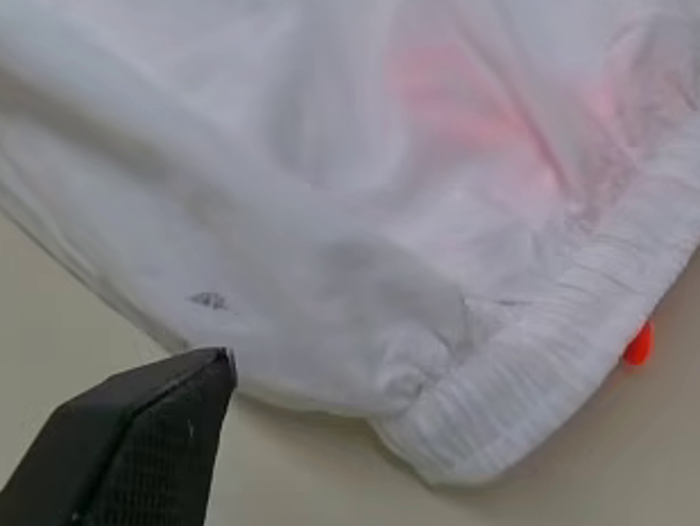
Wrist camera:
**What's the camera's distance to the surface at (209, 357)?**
The camera is 9.9 cm from the surface at (209, 357).

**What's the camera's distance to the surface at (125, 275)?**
The camera is 21.5 cm from the surface at (125, 275).

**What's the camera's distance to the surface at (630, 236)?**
The camera is 24.9 cm from the surface at (630, 236).

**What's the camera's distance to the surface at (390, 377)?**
The camera is 20.3 cm from the surface at (390, 377).

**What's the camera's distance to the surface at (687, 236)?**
The camera is 25.2 cm from the surface at (687, 236).

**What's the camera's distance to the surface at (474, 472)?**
The camera is 20.1 cm from the surface at (474, 472).

